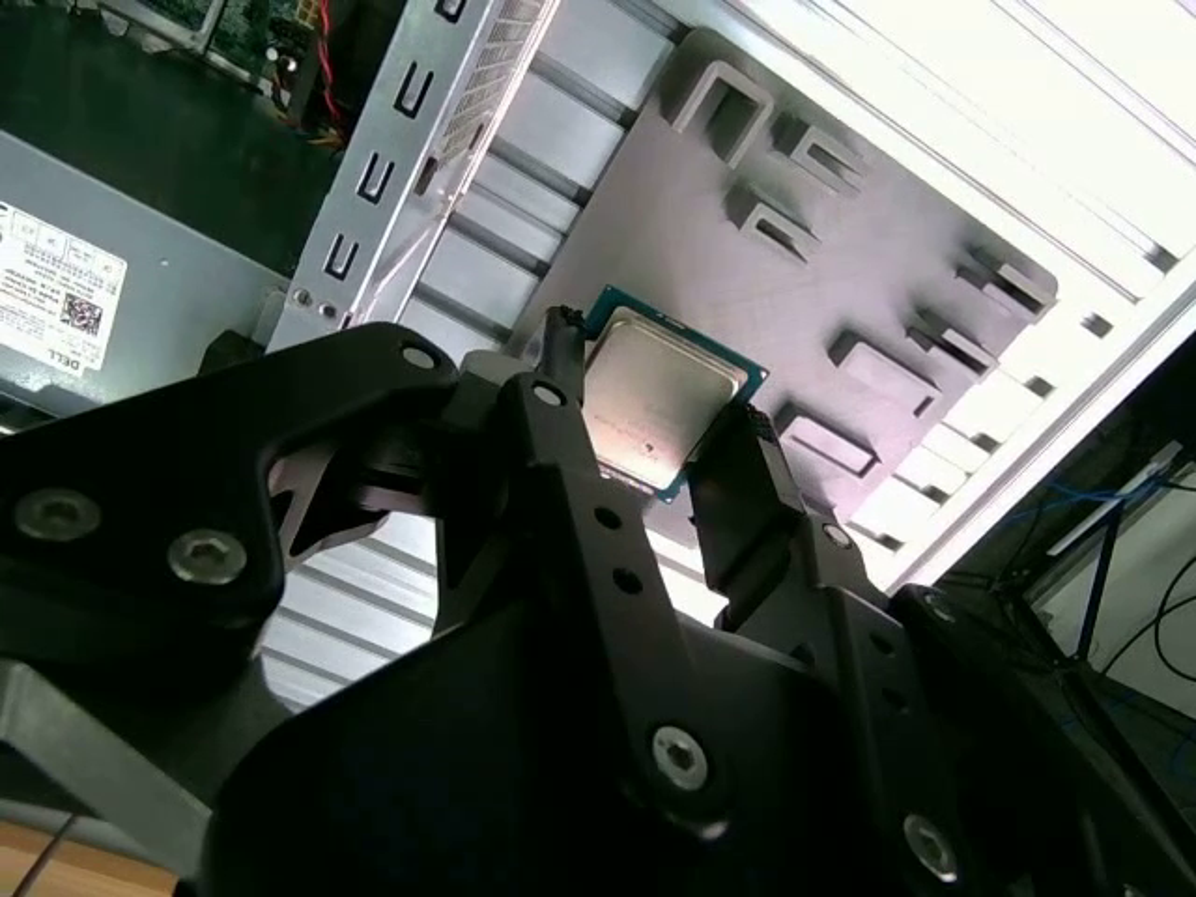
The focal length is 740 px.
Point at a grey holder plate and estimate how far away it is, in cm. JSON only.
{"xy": [740, 213], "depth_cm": 32.8}
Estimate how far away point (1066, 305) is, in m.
0.368
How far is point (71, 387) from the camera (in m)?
0.218
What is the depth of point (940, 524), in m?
0.435
